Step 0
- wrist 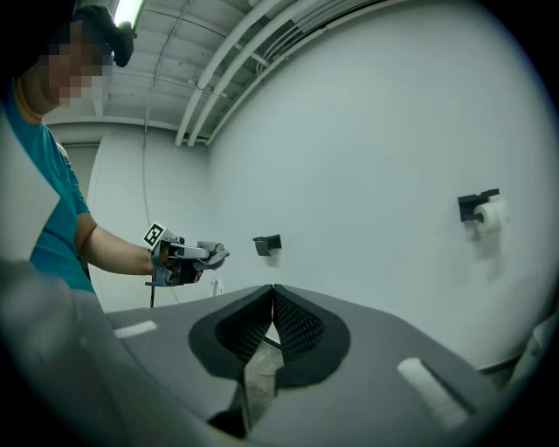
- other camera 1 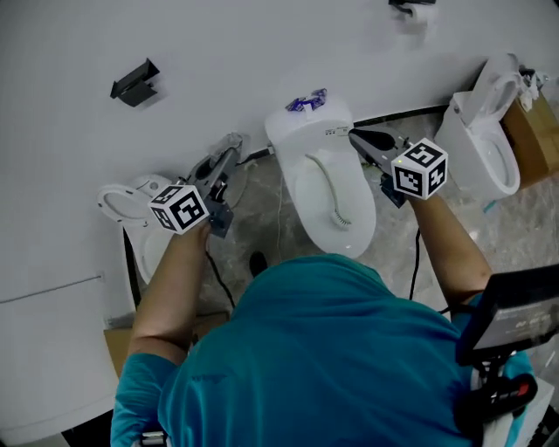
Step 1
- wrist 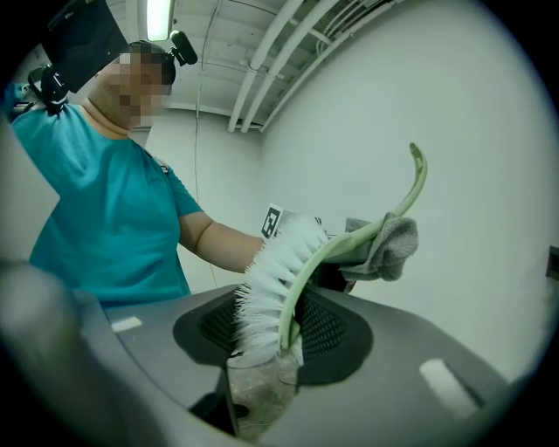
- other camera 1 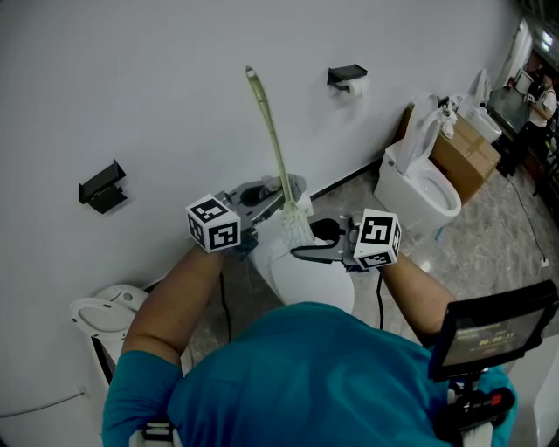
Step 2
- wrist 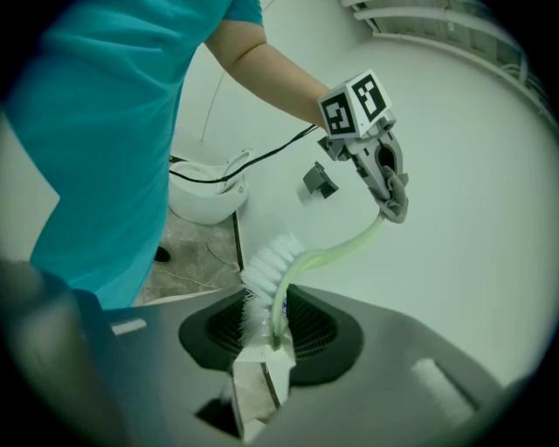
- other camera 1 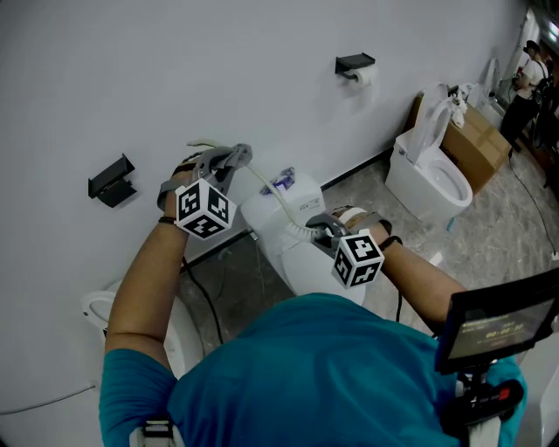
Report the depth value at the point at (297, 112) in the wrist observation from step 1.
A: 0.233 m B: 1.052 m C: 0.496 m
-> B
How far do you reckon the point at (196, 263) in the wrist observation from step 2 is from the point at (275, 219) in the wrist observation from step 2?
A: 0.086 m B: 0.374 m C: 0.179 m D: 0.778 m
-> D
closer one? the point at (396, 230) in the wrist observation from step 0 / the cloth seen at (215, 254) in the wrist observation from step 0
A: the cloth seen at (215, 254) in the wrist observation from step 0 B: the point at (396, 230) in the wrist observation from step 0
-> A
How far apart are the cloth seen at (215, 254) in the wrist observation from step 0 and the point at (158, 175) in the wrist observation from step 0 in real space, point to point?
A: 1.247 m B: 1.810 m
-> B
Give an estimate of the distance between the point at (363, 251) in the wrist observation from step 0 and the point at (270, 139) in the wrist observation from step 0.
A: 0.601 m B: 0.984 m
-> B
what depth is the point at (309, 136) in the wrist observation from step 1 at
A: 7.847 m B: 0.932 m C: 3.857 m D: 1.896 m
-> B
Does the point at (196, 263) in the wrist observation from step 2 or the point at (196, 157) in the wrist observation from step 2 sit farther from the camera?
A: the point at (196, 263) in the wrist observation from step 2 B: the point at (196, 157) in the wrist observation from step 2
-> B
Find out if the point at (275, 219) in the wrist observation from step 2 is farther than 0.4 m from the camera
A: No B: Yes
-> B
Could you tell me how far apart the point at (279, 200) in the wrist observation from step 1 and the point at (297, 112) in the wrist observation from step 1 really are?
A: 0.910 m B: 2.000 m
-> A
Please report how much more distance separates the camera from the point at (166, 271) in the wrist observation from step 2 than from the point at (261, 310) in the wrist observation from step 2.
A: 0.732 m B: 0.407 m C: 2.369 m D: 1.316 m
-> A
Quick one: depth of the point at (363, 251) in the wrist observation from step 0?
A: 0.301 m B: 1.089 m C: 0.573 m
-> C
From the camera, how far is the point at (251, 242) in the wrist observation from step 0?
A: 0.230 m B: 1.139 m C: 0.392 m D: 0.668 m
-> B
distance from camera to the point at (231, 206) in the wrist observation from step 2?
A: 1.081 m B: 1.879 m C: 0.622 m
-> A
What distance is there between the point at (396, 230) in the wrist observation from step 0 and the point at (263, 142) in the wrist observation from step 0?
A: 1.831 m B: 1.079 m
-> B
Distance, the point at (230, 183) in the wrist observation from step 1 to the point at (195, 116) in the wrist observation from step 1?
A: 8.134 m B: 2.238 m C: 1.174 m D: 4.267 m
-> C
